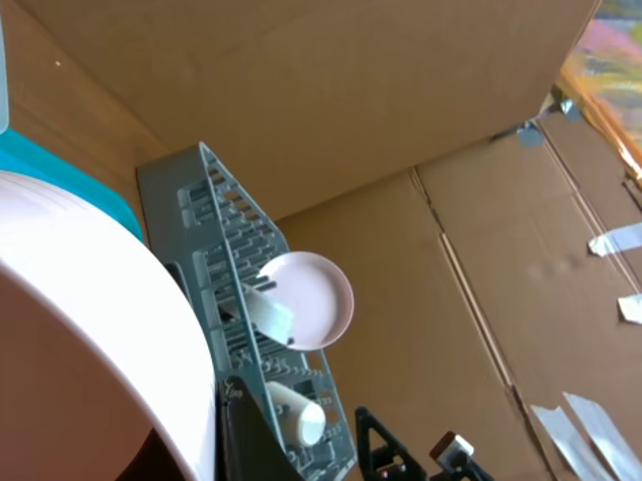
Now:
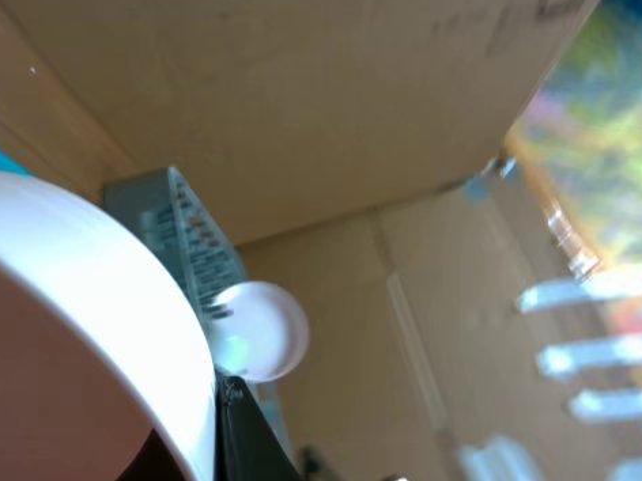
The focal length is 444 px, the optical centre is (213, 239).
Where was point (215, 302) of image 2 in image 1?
[258, 274]
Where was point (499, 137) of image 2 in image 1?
[550, 79]
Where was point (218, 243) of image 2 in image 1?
[257, 217]
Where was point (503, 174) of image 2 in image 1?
[563, 115]
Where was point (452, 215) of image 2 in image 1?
[503, 166]
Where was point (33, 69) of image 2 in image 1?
[58, 63]
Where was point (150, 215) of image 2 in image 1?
[184, 192]
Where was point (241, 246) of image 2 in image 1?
[284, 219]
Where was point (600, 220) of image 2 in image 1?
out of view
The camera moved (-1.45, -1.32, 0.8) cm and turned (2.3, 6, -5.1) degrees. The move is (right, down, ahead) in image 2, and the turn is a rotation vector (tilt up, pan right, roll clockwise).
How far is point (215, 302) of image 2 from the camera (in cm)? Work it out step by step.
Same point in image 1: (258, 274)
Lens distortion: small
Corrected for the turn = (258, 274) rotated by (-2.3, -6, 5.1) degrees = (207, 294)
Shift in x = 207 - 215 = -8 px, too small to triangulate
Depth ≈ 83.3 cm
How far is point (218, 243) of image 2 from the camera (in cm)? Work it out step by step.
Same point in image 1: (257, 217)
Lens distortion: small
Corrected for the turn = (257, 217) rotated by (-2.3, -6, 5.1) degrees = (211, 237)
Shift in x = 211 - 218 = -7 px, too small to triangulate
Depth ≈ 90.5 cm
